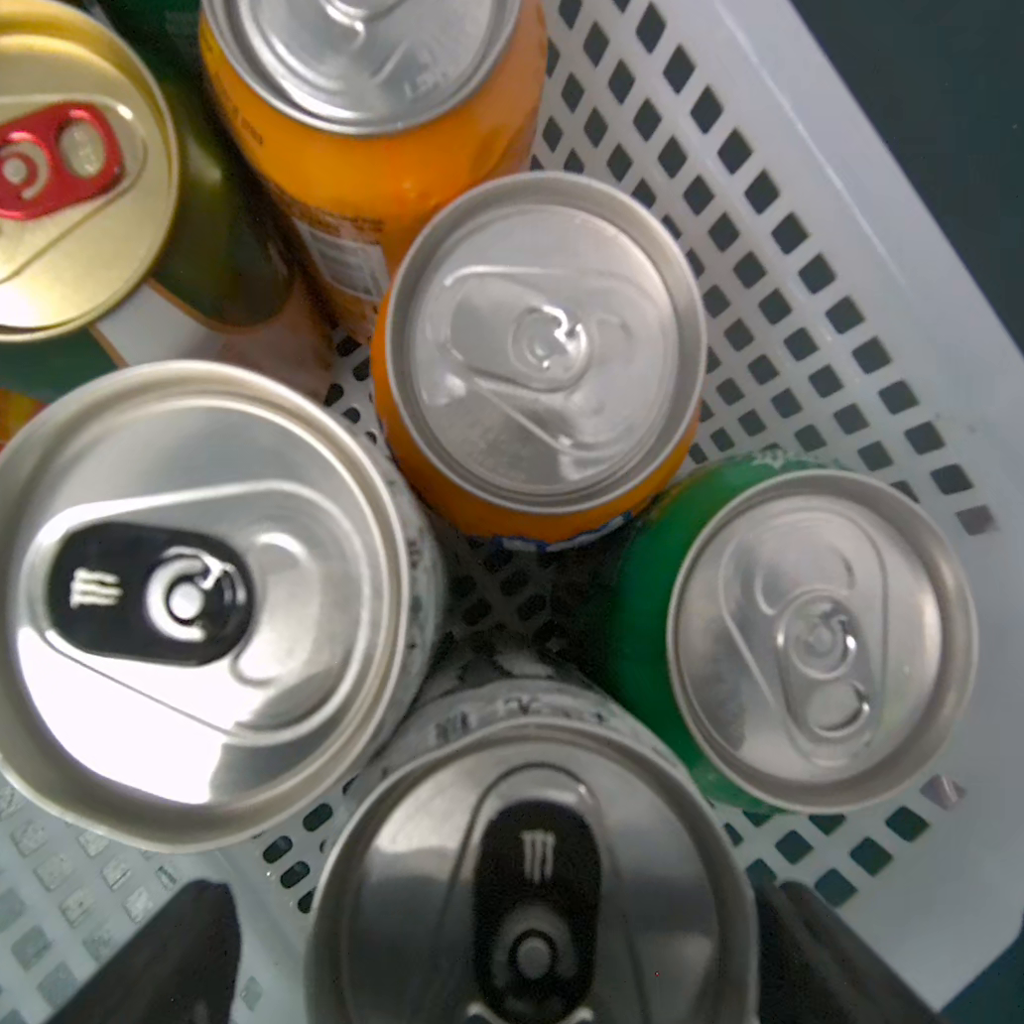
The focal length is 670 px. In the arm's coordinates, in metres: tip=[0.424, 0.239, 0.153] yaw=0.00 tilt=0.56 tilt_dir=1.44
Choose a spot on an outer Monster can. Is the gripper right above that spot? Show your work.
Outer Monster can: pixel (530, 951)
Going straight down, the gripper lands at: (482, 926)
Gap right in the image ≈ 0.005 m
Gap up in the image ≈ 0.004 m
Image right, in the arm's axes = (cos(yaw), sin(yaw)) = (cos(0.00), sin(0.00)) = (1.000, 0.000)
Image up, in the arm's axes = (-sin(yaw), cos(yaw)) = (0.000, 1.000)
Move = gap right × image right + gap up × image up = 0.005 × (1.000, 0.000) + 0.004 × (0.000, 1.000) = (0.005, 0.004) m
Goal = tip + move = (0.424, 0.239) + (0.005, 0.004) = (0.429, 0.243) m
Length of the move = √(0.005² + 0.004²) = 0.006 m
Lined up (within 0.02 m)? 0.006 < 0.02, so yes
